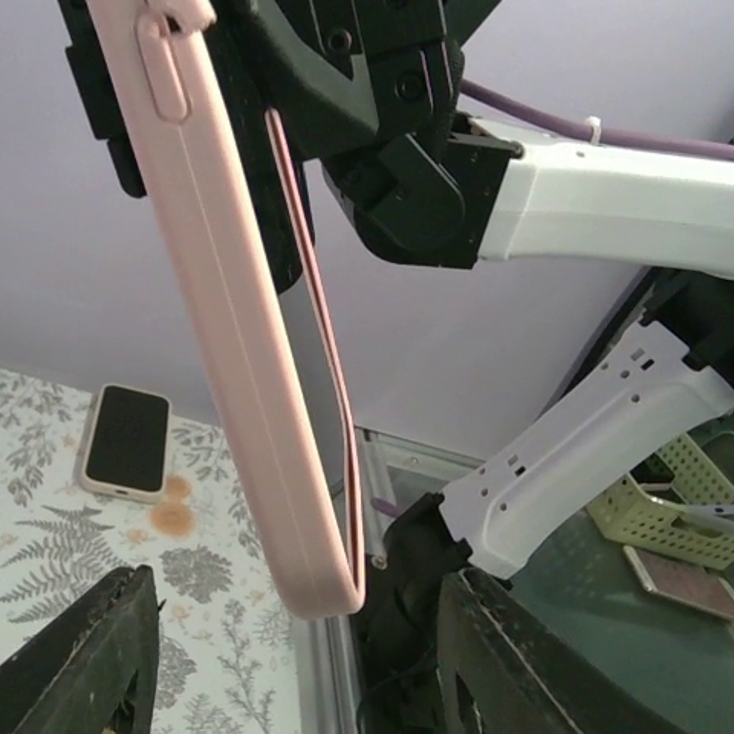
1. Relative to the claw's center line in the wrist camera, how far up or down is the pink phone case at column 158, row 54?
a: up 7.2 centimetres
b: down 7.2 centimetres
a
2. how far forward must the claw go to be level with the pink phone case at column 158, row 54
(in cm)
0.9 centimetres
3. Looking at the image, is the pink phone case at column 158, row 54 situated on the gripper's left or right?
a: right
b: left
b
